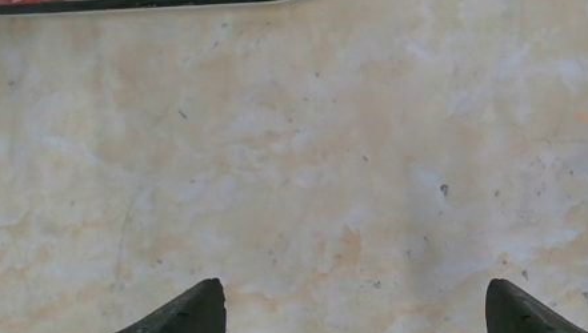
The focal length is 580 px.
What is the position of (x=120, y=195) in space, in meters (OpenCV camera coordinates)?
(-0.100, 0.018, 0.354)

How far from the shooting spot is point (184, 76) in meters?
0.35

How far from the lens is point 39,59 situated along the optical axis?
392 mm

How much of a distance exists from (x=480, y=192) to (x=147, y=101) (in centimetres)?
20.0

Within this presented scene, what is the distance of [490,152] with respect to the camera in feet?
0.90

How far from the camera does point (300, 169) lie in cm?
31.2

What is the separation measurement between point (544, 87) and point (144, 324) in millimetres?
228

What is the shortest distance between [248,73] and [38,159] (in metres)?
0.15

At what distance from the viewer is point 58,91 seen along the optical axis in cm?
38.3

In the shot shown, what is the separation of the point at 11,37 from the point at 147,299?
197 mm

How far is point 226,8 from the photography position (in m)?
0.35

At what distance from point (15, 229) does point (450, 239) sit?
0.882ft

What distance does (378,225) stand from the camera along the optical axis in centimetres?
29.0

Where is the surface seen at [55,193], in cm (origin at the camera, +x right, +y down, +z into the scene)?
(-14.3, 1.8, 37.2)

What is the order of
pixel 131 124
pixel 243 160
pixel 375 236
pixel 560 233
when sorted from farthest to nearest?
pixel 131 124 → pixel 243 160 → pixel 375 236 → pixel 560 233

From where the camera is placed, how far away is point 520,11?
0.918 ft

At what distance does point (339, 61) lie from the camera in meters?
0.31

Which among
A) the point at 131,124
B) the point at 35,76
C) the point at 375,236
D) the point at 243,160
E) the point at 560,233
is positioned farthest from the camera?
the point at 35,76

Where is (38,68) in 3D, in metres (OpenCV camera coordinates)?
(-0.159, -0.060, 0.392)

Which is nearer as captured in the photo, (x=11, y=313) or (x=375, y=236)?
(x=375, y=236)

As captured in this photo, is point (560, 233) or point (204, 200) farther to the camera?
point (204, 200)

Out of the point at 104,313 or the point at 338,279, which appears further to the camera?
the point at 104,313

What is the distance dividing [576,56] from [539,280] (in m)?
0.11
